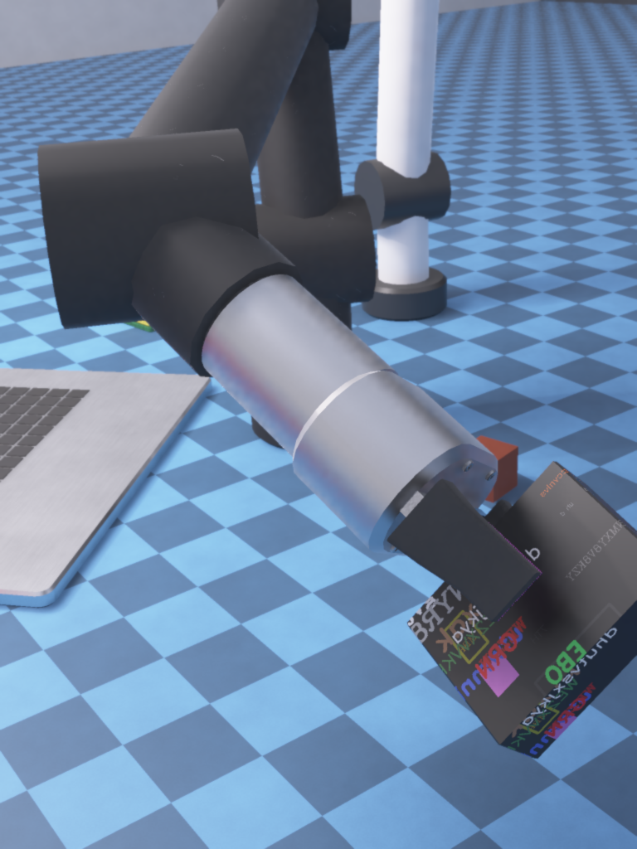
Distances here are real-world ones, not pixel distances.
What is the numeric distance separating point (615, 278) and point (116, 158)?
0.857m

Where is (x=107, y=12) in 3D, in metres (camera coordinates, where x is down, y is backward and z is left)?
(-1.271, -3.437, 0.651)

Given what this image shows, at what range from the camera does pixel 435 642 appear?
0.426 metres

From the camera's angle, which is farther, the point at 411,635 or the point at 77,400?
the point at 77,400

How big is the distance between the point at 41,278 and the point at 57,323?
0.585 feet

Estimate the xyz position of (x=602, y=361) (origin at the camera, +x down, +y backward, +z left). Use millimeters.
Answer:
(-58, -1016, -259)

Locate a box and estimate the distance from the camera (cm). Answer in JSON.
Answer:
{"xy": [549, 623], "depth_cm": 39.8}

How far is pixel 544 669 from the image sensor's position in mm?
392

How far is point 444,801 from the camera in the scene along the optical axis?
1.742ft

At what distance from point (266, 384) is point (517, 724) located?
16.2 cm

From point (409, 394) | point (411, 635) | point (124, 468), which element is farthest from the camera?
point (124, 468)

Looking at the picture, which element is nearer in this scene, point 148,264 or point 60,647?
point 148,264

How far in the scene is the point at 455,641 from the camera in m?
0.421

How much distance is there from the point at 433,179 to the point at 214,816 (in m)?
0.729

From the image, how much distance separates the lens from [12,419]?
0.933 m

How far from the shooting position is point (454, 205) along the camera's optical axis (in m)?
1.559

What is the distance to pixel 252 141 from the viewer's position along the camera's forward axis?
1.915 feet

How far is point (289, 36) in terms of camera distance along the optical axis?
0.700m
